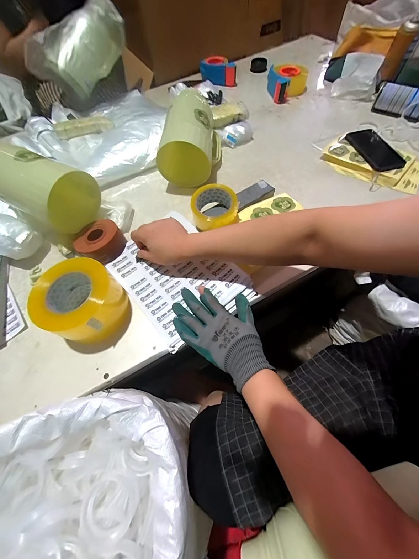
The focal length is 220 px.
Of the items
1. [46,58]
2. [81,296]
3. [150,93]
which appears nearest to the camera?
[81,296]

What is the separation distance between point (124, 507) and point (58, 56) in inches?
47.00

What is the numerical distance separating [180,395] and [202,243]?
1.888ft

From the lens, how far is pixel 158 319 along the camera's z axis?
42.6 cm

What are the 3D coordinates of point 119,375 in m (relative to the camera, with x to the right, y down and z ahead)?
(-0.163, 0.174, 0.403)

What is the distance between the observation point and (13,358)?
430 mm

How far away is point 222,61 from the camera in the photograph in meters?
0.909

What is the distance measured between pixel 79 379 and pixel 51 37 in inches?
41.43

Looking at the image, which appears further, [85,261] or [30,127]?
[30,127]

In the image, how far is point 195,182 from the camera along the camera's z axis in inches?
23.98

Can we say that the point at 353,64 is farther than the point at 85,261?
Yes

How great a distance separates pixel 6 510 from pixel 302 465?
14.85 inches

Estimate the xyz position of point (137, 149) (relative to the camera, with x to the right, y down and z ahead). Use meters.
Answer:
(-0.211, -0.379, 0.651)

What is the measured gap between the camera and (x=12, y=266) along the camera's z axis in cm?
52.9

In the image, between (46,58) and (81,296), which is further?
(46,58)

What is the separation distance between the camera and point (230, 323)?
39.1cm

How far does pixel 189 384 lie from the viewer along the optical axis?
75.4cm

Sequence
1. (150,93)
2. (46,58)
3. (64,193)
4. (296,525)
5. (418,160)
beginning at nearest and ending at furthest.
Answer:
(296,525), (64,193), (418,160), (46,58), (150,93)

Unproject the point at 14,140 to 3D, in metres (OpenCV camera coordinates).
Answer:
(-0.596, -0.423, 0.680)

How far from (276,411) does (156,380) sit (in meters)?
0.553

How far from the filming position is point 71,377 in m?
0.404

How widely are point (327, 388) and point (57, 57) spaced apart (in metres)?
1.211

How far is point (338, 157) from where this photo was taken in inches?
24.31
